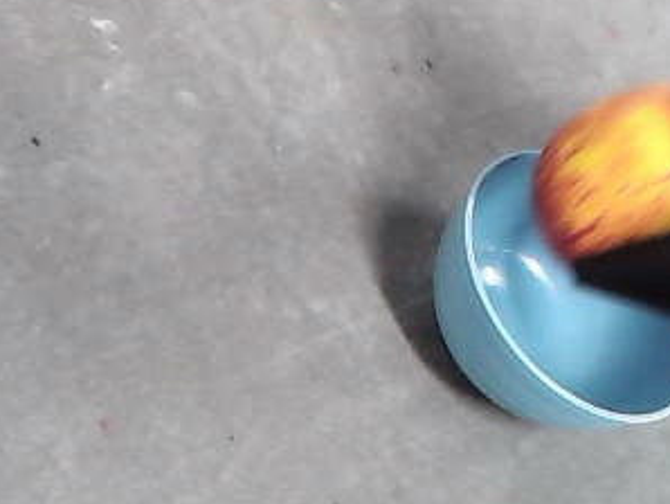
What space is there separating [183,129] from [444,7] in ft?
0.64

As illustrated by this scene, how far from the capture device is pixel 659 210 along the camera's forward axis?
1.077 ft

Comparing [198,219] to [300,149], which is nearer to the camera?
[198,219]

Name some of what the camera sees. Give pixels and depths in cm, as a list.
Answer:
- bowl (569, 322): 46.4 cm
- apple (639, 174): 32.8 cm

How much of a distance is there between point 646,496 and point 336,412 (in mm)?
158

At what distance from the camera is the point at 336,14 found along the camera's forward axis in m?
0.50

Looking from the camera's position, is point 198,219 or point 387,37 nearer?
point 198,219

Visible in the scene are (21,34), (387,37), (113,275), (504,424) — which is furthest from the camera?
(387,37)

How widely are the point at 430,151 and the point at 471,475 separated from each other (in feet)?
0.53

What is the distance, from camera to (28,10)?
0.41 meters

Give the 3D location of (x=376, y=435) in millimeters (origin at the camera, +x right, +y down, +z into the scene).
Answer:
(16, 71, 394)

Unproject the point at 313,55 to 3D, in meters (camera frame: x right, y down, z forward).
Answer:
(-0.010, -0.092, 0.481)

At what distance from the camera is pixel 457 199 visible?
1.589 ft

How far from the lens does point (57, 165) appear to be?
0.38 m

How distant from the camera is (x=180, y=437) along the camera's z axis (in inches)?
13.84

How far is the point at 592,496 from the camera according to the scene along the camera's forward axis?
0.43 metres

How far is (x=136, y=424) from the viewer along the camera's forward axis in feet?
1.13

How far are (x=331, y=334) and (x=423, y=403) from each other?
4.8cm
